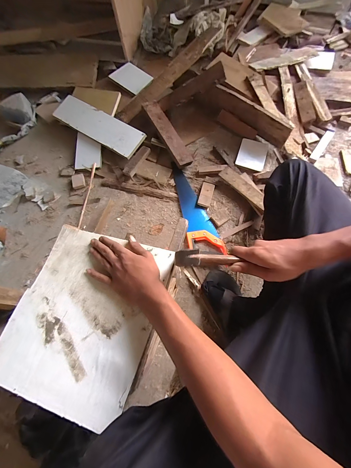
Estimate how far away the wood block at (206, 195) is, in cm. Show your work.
Endpoints: (209, 183), (203, 207)
Physical size ≈ 9.1 cm
Apparent size = √((209 - 203)² + (207 - 183)²) = 25 px
Focal length ≈ 220 px
Distance = focal length × physical size / apparent size = 220 × 9.1 / 25 = 80.1 cm
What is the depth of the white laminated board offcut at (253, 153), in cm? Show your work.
Endpoints: (255, 140), (248, 169)
Physical size ≈ 11.2 cm
Apparent size = √((255 - 248)² + (169 - 140)²) = 30 px
Distance = focal length × physical size / apparent size = 220 × 11.2 / 30 = 82.1 cm
